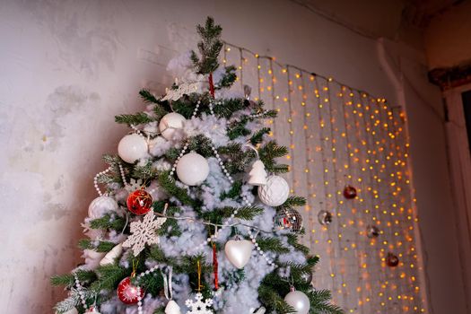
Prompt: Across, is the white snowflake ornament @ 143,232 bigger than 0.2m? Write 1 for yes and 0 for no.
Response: 0

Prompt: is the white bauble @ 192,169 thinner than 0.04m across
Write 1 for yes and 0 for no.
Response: 0

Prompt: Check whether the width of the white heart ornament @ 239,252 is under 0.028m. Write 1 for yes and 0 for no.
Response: 0

